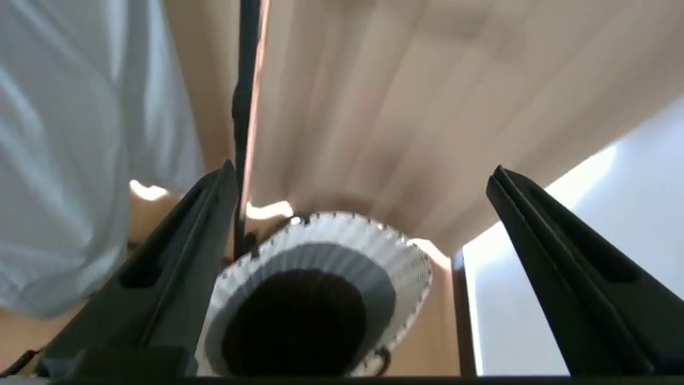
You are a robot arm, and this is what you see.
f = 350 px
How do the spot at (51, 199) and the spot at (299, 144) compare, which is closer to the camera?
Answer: the spot at (51, 199)
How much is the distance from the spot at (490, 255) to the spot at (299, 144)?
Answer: 27.9 inches
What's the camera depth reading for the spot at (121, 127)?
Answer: 22.5 inches
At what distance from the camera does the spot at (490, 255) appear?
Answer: 44.3 inches
